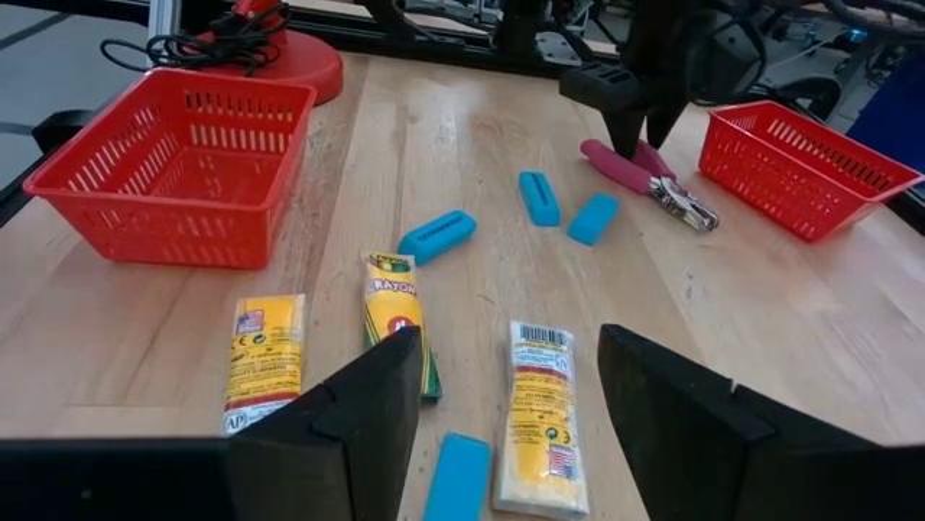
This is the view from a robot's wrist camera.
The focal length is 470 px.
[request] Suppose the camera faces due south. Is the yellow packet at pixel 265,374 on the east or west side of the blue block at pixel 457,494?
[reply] East.
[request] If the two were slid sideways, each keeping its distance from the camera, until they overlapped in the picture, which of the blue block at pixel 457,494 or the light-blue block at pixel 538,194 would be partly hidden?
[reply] The light-blue block.
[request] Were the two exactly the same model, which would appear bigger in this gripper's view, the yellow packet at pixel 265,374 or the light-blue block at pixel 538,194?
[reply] The yellow packet.
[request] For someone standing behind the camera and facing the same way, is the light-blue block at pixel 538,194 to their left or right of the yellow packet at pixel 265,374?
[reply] Right.
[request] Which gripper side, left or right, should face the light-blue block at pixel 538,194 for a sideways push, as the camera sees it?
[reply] Right.
